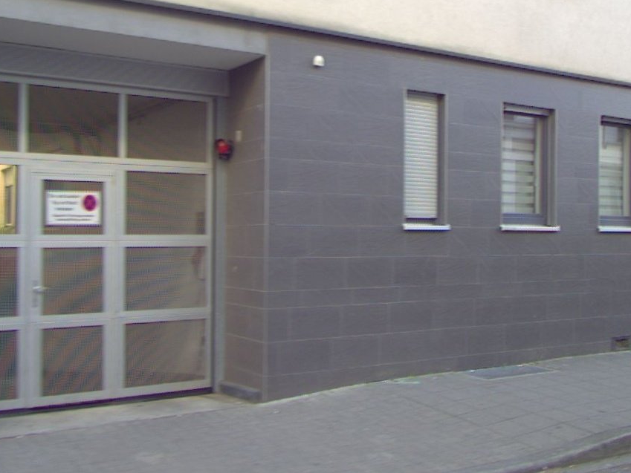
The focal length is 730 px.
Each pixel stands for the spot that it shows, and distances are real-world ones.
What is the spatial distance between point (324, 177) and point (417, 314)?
5.89 ft

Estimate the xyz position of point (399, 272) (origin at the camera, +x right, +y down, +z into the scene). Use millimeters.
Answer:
(850, 352, 7645)

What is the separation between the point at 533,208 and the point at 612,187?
1.74 meters

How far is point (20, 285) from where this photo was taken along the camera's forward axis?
20.6ft

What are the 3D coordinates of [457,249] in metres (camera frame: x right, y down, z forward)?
(1.53, 0.14, 8.11)

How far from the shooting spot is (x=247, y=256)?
6.90m

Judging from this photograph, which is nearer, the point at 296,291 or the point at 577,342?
the point at 296,291

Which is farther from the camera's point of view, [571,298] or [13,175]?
[571,298]

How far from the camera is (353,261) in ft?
24.0

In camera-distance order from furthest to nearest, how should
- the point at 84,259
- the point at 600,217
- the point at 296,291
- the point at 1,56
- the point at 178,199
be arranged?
the point at 84,259, the point at 600,217, the point at 178,199, the point at 296,291, the point at 1,56

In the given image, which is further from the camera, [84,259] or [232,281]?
[84,259]

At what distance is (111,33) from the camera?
6.23 m

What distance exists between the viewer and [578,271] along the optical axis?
30.3 ft

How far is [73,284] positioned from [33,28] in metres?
6.40

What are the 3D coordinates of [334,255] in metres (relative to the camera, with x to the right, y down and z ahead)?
(0.18, 0.18, 7.17)

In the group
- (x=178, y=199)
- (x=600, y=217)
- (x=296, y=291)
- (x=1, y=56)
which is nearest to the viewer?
(x=1, y=56)

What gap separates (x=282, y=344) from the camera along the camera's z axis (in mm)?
6815

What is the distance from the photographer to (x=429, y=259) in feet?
25.8

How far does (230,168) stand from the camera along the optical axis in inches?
288

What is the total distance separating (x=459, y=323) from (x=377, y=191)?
1.77 metres

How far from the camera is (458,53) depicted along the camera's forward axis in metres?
8.08

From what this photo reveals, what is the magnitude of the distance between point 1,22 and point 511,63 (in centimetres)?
550

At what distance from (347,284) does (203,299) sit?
1.45 m
